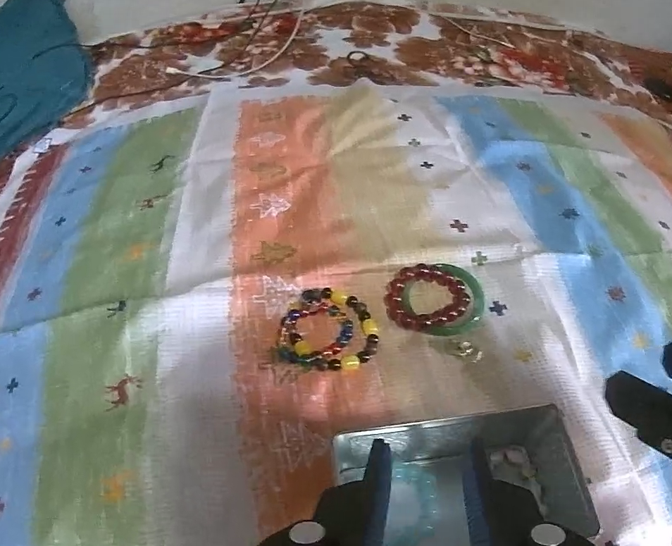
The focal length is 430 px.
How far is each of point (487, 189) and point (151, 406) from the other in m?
0.41

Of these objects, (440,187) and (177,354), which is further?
(440,187)

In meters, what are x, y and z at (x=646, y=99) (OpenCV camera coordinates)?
(0.682, -0.448, 0.766)

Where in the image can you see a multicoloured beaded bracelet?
(327,332)

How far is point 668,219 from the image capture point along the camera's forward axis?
1.587 ft

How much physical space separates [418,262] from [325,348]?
0.12m

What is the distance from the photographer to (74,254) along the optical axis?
16.38 inches

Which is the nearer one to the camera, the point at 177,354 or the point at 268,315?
the point at 177,354

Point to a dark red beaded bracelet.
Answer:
(427,298)

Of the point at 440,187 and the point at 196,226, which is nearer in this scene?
the point at 196,226

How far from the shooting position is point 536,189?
0.49 metres

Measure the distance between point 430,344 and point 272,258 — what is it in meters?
0.17

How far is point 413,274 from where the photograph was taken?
1.251 feet

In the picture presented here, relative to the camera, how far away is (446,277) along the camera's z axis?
37.7 cm

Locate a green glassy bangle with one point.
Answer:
(478, 295)

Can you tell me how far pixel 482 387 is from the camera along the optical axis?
313mm

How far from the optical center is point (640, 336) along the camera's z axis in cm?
33.9

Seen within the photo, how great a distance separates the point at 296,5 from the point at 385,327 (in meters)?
0.82

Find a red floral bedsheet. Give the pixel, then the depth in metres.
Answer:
(489,48), 0.796 metres

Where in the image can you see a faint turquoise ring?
[418,511]

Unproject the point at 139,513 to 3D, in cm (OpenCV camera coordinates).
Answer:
(-14.2, 15.1, 23.9)

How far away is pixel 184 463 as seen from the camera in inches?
10.45
